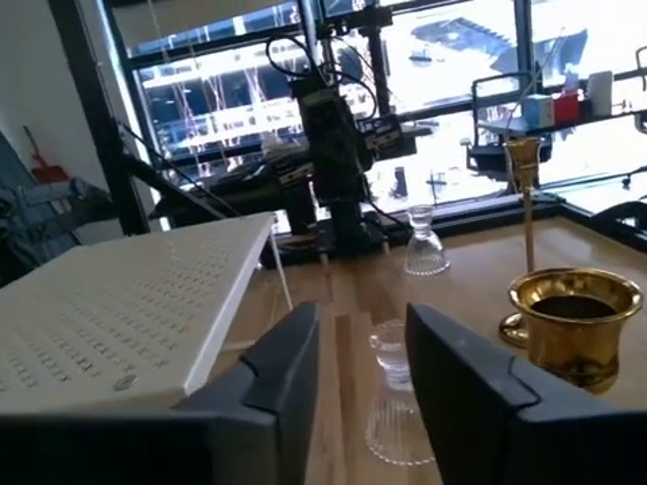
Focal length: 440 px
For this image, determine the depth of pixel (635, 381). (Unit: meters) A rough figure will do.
It's roughly 0.3m from the lens.
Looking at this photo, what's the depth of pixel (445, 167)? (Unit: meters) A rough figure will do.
It's roughly 3.5m from the lens.
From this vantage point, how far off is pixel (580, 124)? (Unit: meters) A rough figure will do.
2.4m from the camera.
